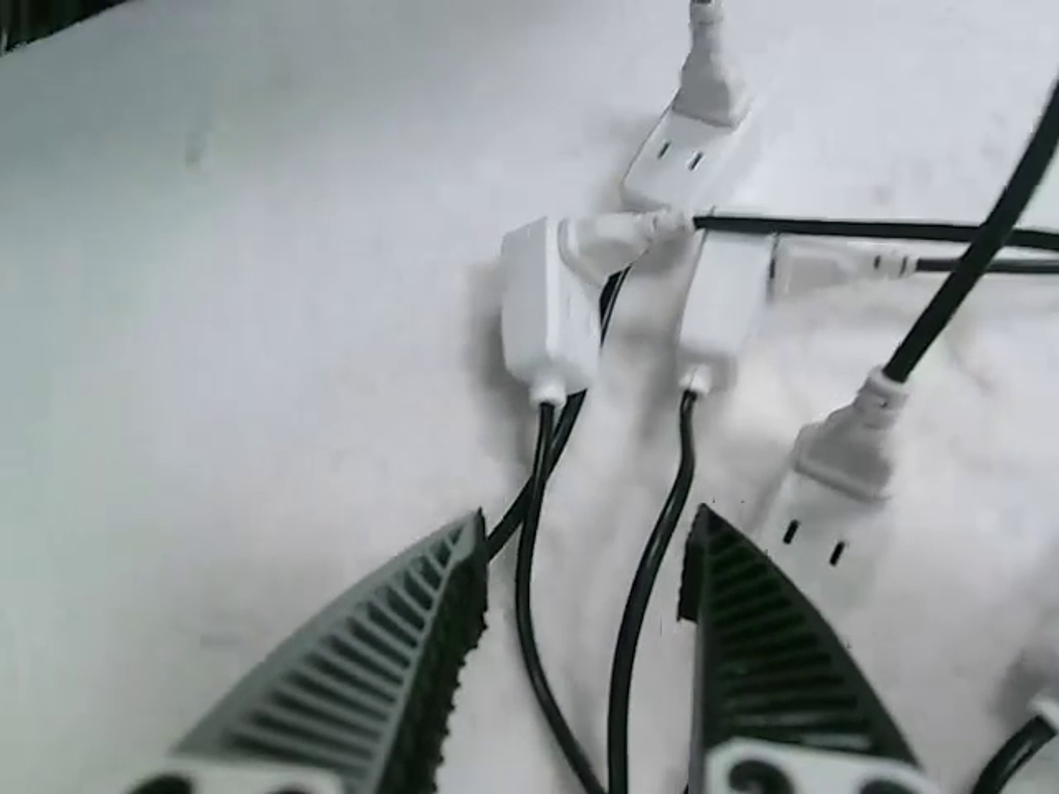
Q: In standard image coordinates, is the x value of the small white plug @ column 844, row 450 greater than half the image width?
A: yes
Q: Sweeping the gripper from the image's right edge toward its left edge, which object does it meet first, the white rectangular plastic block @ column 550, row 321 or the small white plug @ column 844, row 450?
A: the small white plug
